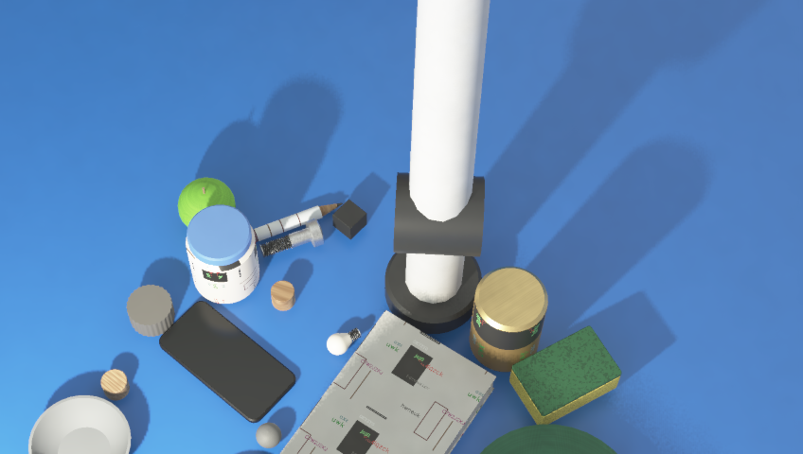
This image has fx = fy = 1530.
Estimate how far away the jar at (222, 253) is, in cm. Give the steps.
Actual span ≈ 7.0 cm
Edge pixels: (189, 259), (256, 248)
Span in pixels = √((256 - 189)² + (259 - 248)²) = 68 px
Depth = focal length · actual span / span in pixels = 1530 · 7.0 / 68 = 157.5 cm
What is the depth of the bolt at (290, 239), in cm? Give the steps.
Actual span ≈ 7.0 cm
Edge pixels: (260, 250), (321, 230)
Span in pixels = √((321 - 260)² + (250 - 230)²) = 64 px
Depth = focal length · actual span / span in pixels = 1530 · 7.0 / 64 = 167.3 cm
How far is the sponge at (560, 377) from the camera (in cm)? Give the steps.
Actual span ≈ 10.3 cm
Edge pixels: (521, 399), (608, 352)
Span in pixels = √((608 - 521)² + (399 - 352)²) = 99 px
Depth = focal length · actual span / span in pixels = 1530 · 10.3 / 99 = 159.2 cm
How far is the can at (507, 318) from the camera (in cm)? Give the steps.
Actual span ≈ 7.1 cm
Edge pixels: (473, 313), (543, 325)
Span in pixels = √((543 - 473)² + (325 - 313)²) = 71 px
Depth = focal length · actual span / span in pixels = 1530 · 7.1 / 71 = 153.0 cm
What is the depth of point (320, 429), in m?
1.556
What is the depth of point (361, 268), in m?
1.680
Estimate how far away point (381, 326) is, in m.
1.612
